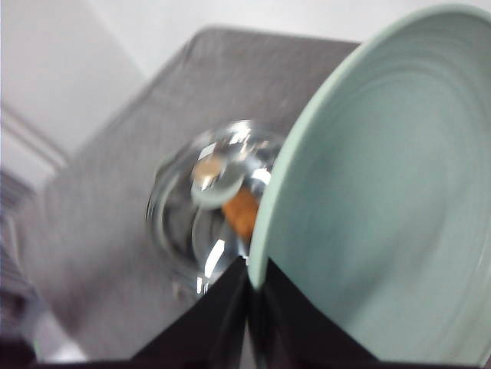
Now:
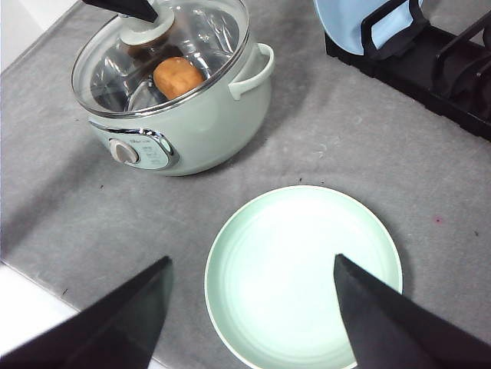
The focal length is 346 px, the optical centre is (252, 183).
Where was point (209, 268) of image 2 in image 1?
out of view
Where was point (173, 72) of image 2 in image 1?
[237, 216]
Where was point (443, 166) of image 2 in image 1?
out of view
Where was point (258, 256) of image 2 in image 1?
out of view
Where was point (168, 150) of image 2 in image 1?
hidden
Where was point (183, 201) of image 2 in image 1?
hidden
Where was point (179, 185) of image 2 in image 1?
hidden
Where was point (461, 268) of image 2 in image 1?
out of view
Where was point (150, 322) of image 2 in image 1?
on the gripper
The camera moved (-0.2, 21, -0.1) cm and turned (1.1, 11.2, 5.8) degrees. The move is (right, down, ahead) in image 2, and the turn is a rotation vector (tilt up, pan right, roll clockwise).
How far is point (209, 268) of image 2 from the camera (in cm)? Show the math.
Match in image 1: out of view, so can't triangulate
Depth by eye ≈ 38.2 cm
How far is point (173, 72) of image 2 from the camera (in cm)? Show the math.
Match in image 1: (237, 216)
Lens distortion: small
With the camera's turn undone = (237, 216) rotated by (-1.1, -11.2, -5.8) degrees = (172, 229)
Disparity in y = 229 - 72 = 157 px
Pixels from centre = 229 - 183 = 46 px
Depth = (focal length · move down - pixels from centre · move ahead) / disparity = (346 · 21 - 46 · (-0.1)) / 157 = (7266 - (-4.6)) / 157 = 7270.6 / 157 = 46.3 cm
